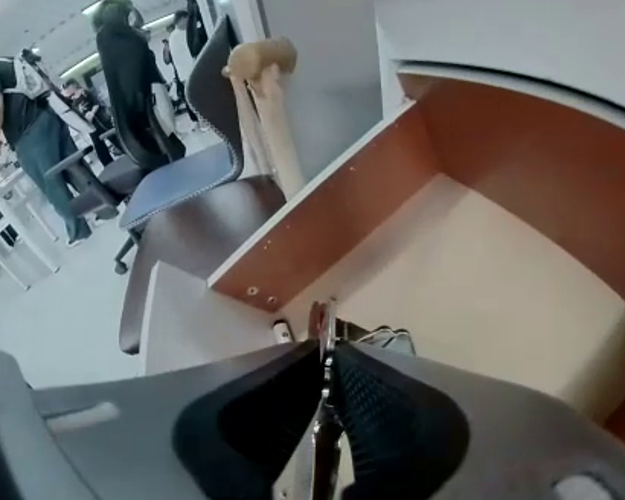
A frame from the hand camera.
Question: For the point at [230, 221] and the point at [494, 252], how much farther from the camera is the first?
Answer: 24.7 cm.

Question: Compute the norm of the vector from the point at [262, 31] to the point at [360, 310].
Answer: 54.3 cm.

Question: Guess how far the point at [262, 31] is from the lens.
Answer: 35.3 cm.

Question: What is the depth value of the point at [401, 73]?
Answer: 15.3 cm.

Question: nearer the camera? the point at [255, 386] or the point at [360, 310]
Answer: The point at [255, 386].

